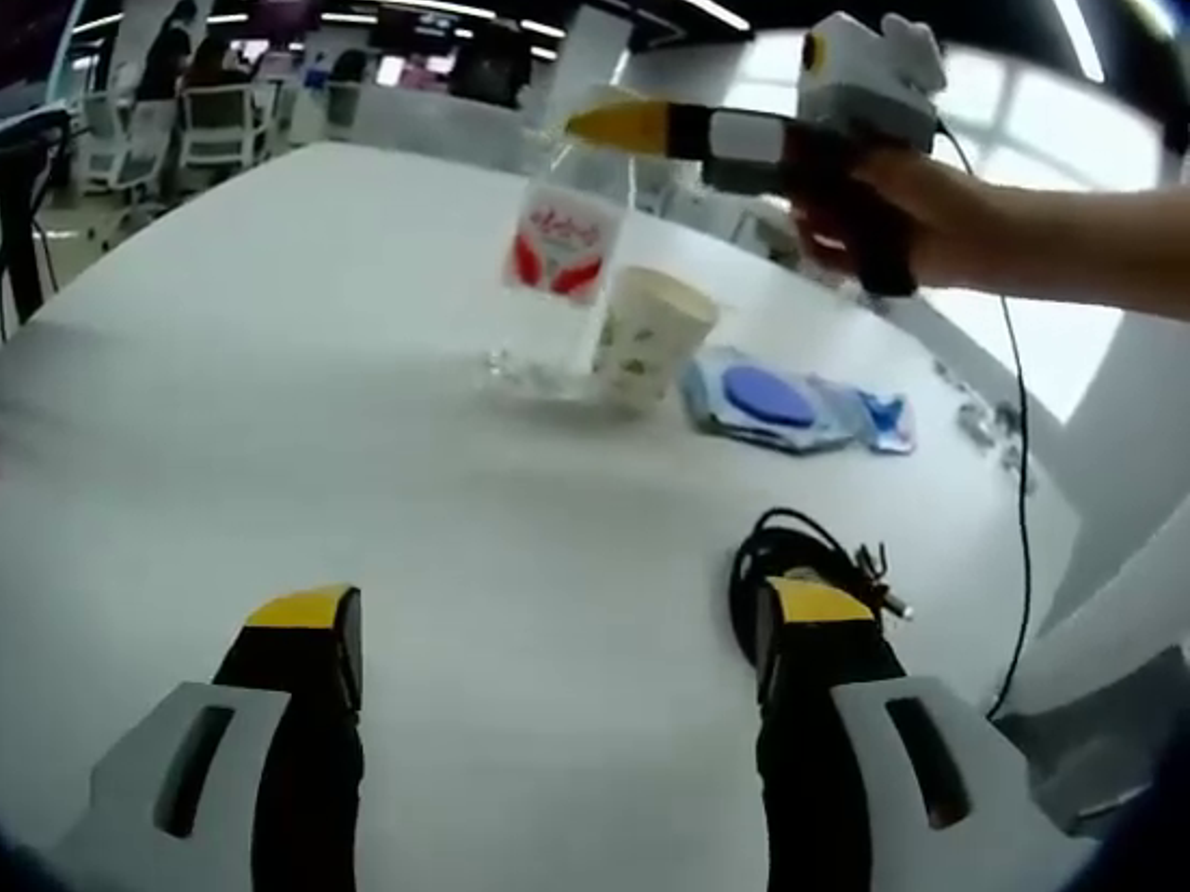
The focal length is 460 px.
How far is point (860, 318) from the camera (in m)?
1.120
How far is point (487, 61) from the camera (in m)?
2.073
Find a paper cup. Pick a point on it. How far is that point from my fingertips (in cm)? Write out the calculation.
Where the fingertips would meet: at (535, 573), depth ≈ 12.4 cm
Paper cup: at (651, 340), depth ≈ 26.1 cm
Ahead = object depth − fingertip depth = 26.1 − 12.4 = 13.7 cm
Right of the fingertips ≈ 6.4 cm
Down from the fingertips ≈ -8.4 cm
Distance = √(ahead² + right² + down²) = √(13.7² + 6.4² + (-8.4)²) = 17.3 cm
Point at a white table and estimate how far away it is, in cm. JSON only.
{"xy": [240, 426], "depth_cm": 18.6}
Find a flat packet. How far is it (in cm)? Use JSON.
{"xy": [791, 404], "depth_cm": 37.3}
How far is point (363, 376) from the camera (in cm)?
24.6
